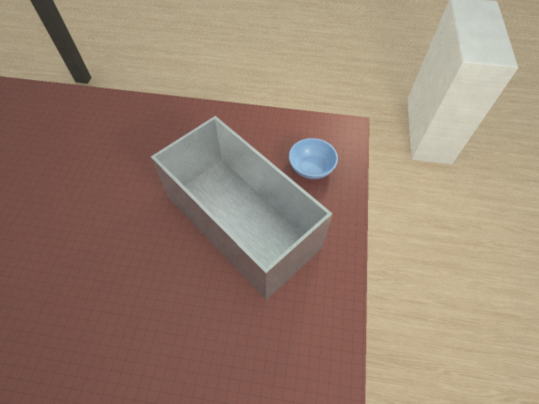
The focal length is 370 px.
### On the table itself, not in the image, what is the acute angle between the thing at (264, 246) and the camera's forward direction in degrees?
44

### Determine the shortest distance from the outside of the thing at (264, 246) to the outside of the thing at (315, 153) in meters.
0.08

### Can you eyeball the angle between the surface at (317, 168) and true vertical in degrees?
89

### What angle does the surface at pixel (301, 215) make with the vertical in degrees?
0

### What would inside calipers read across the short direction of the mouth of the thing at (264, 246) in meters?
0.14

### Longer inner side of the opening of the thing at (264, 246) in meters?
0.30

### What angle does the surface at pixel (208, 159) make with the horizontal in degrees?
90

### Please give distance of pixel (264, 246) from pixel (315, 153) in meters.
0.26

